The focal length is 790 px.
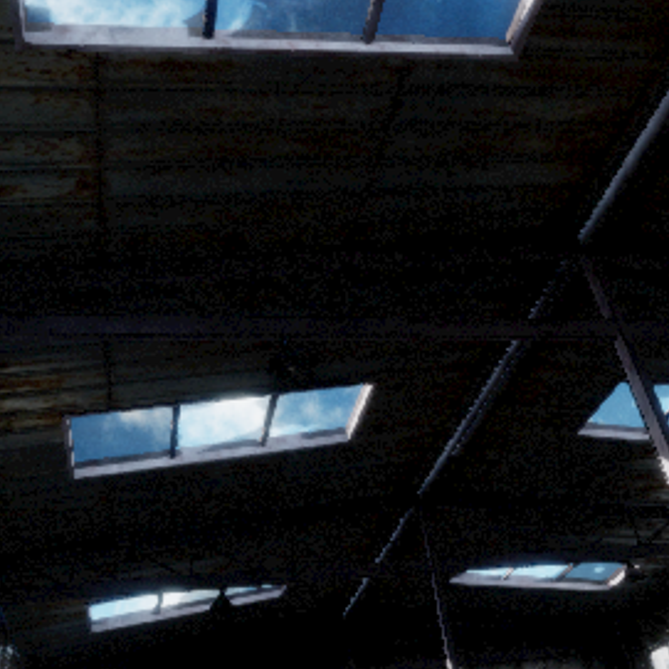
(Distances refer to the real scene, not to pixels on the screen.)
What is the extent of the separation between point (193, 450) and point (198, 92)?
7.49m

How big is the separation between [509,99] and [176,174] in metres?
3.44

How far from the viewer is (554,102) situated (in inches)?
311

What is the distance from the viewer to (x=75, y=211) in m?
7.78

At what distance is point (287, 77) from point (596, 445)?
35.0 ft

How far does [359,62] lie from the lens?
6.92 meters

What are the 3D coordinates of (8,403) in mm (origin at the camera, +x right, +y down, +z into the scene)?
(-4139, 766, 10483)

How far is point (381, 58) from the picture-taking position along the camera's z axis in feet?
22.7

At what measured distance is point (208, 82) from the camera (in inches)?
266

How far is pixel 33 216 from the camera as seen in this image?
7.72 metres

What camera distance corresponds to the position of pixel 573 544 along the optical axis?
757 inches

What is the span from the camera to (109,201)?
776cm

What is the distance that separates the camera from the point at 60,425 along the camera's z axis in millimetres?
11245

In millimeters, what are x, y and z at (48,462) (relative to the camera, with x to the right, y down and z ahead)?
(-4137, 1722, 12065)

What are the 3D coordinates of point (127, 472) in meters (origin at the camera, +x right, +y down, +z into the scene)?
(-3.18, 1.98, 12.82)
